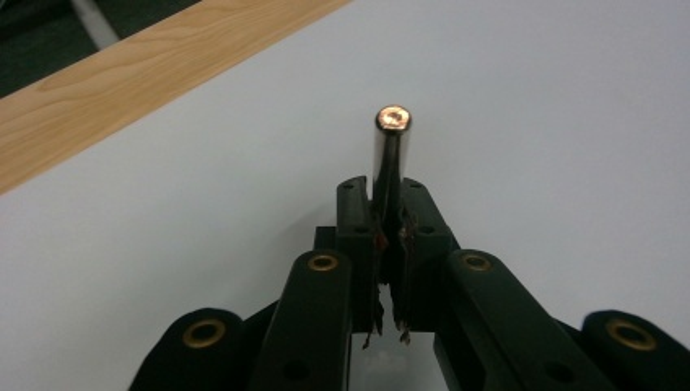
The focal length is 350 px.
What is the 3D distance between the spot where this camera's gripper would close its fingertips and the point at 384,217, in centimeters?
2.5

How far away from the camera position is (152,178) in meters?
0.139

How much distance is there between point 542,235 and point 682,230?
4.6 centimetres

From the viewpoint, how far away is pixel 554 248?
11.7 cm

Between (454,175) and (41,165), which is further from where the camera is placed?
(41,165)

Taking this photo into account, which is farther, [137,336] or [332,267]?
[137,336]

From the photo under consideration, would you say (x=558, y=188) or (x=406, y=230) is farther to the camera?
(x=558, y=188)

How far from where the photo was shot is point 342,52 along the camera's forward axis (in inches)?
6.60

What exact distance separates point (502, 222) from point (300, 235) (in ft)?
0.231

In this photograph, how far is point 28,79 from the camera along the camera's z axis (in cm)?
110.7

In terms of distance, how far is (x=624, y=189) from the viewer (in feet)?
0.414

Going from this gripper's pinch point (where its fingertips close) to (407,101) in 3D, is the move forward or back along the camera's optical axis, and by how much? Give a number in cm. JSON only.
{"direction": "forward", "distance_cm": 3.8}

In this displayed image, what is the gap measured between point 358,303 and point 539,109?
118 millimetres

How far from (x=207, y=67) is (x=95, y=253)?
11.8 cm

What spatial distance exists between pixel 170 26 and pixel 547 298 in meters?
0.243

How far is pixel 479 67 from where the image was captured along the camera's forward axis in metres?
0.158

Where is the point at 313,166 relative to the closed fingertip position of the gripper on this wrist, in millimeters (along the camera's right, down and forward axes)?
(-22, -18, 25)

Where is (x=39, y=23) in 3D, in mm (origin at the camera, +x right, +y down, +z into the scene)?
(-1069, -603, 1234)

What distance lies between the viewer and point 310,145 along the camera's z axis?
5.61 inches

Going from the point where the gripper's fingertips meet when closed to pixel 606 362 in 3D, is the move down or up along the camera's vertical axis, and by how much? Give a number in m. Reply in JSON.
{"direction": "down", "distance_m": 0.019}

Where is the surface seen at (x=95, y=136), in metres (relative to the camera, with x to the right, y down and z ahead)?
(-0.126, -0.030, 0.178)

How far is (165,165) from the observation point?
0.465ft

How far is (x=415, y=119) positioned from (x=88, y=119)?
168mm

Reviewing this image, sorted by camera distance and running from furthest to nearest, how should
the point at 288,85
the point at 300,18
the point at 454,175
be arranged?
the point at 300,18 > the point at 288,85 > the point at 454,175

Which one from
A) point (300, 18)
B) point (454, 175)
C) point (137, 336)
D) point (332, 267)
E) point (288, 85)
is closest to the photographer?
point (332, 267)

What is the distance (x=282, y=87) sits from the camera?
0.159m

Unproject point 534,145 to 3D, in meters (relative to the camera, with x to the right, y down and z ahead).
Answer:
(0.075, -0.019, 0.137)
